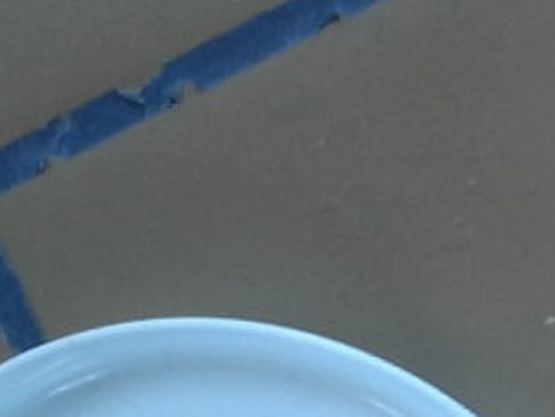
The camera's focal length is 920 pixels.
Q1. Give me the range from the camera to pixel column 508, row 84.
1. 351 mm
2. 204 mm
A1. 2

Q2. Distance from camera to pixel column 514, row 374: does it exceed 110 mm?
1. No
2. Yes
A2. 2

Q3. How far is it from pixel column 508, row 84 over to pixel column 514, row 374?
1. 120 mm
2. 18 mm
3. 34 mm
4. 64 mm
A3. 4

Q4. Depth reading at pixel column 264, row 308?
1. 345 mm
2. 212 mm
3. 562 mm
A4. 2

